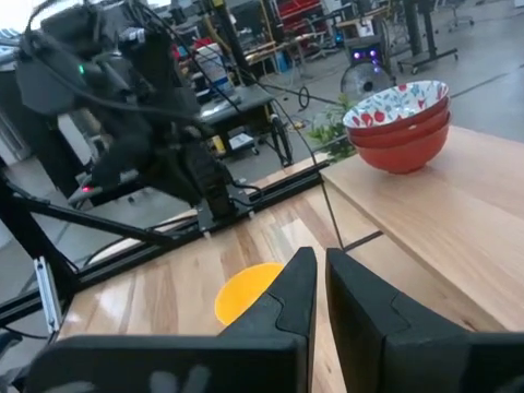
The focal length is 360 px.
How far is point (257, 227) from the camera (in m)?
0.737
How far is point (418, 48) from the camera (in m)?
4.907
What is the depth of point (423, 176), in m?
0.406
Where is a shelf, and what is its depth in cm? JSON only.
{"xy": [502, 235], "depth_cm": 28.6}
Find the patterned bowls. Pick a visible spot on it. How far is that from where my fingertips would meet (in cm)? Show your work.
Where the fingertips would meet: pixel (320, 259), depth ~ 10.9 cm
Patterned bowls: pixel (402, 126), depth ~ 36.5 cm
Forward = object depth - fingertip depth = 36.5 - 10.9 = 25.6 cm
Right of the fingertips ~ 10.9 cm
Down from the fingertips ~ -9.3 cm
Straight-line distance = sqrt(forward**2 + right**2 + down**2) = sqrt(25.6**2 + 10.9**2 + (-9.3)**2) = 29.3 cm
